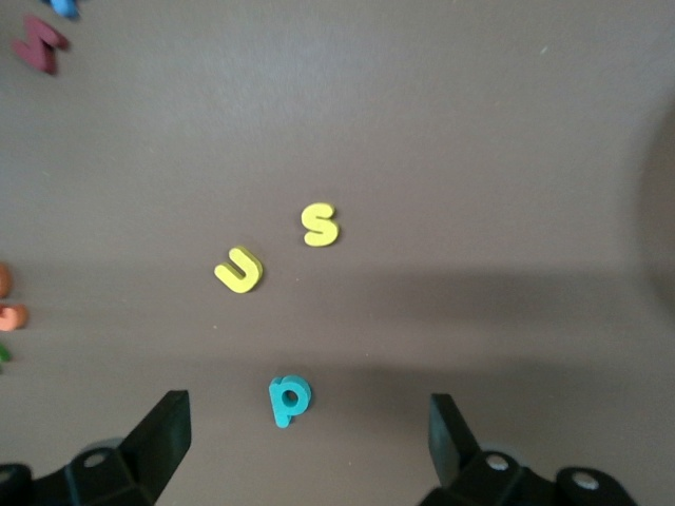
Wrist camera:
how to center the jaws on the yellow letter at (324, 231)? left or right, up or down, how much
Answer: right: 0.2 cm, up: 6.4 cm
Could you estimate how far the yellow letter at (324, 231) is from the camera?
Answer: 23.7 cm
